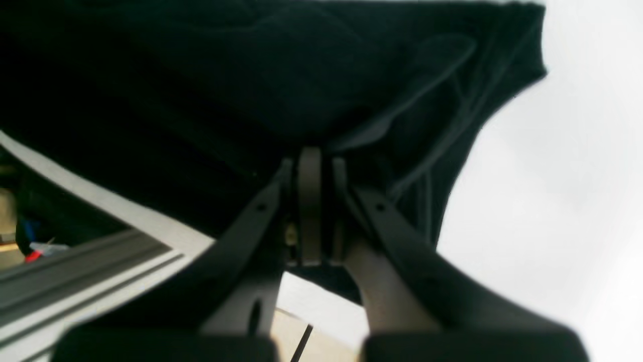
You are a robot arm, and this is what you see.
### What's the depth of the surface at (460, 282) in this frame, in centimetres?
5.6

